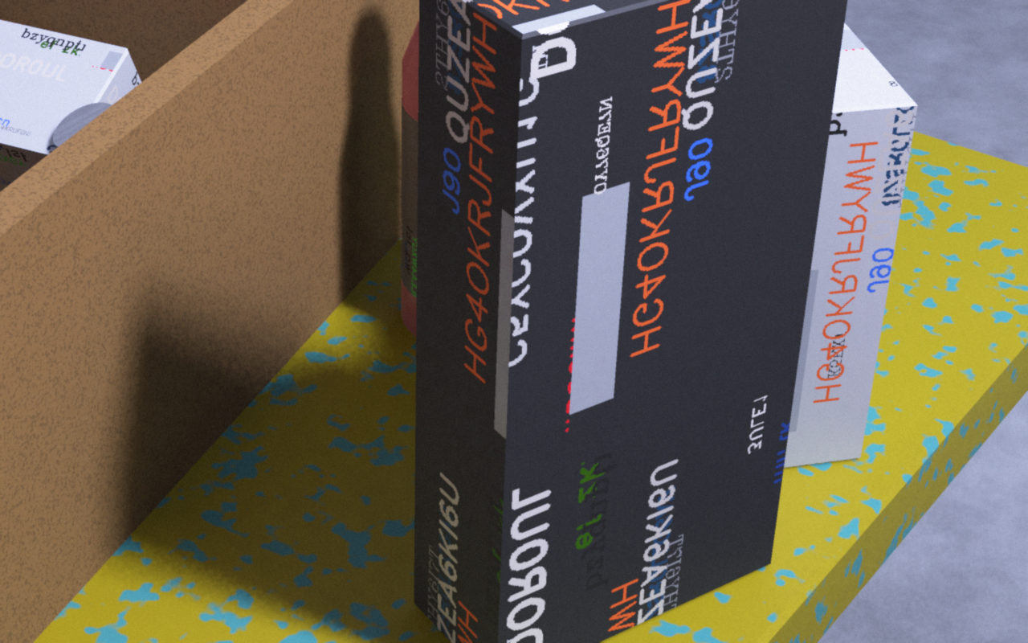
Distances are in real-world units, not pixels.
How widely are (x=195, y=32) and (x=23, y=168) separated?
0.108 metres

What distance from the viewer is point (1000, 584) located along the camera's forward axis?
1.531 m

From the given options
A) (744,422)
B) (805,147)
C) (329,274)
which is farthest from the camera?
(329,274)

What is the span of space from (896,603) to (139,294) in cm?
107.2

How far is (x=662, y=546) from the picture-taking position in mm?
527

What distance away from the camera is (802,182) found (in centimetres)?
48.8

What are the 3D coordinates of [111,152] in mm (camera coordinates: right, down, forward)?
(-101, -42, 502)

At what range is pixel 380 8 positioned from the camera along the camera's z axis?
0.638 m

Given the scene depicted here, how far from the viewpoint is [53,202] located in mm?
482

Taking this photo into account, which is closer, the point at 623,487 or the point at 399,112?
the point at 623,487

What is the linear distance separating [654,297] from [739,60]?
2.39 inches

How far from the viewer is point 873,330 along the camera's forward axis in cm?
57.7

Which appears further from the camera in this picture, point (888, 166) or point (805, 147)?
point (888, 166)

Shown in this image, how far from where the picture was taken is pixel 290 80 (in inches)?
23.19

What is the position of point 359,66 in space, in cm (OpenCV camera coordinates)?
(-4.9, -8.1, 63.3)

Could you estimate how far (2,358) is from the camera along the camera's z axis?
0.478 meters

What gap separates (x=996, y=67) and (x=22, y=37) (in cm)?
181.5

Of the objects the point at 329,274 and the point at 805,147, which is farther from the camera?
the point at 329,274

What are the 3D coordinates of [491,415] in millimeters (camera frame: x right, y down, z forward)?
(-5, 22, 473)

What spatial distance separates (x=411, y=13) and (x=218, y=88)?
0.130 meters

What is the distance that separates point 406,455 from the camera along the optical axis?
59.7cm

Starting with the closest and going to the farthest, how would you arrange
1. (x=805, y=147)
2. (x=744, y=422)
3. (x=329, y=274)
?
(x=805, y=147)
(x=744, y=422)
(x=329, y=274)

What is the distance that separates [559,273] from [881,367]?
0.221 metres
